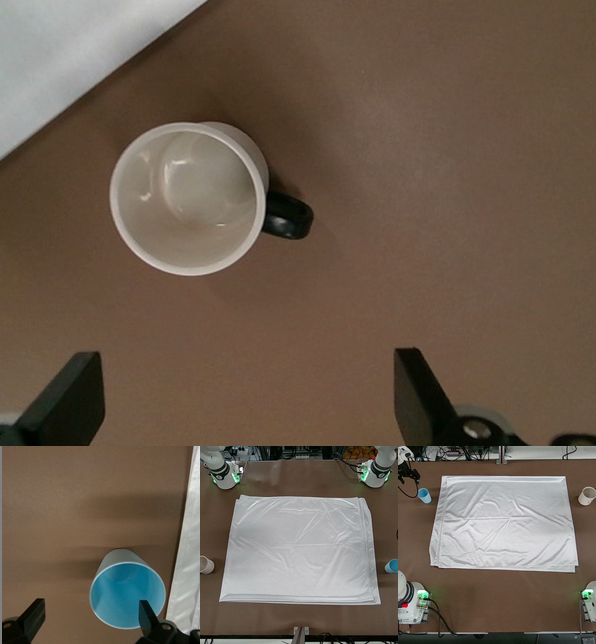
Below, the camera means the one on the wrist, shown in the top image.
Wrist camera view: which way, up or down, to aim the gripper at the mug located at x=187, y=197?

up

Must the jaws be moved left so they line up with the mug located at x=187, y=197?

yes

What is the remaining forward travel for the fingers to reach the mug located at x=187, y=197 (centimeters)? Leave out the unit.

22.5

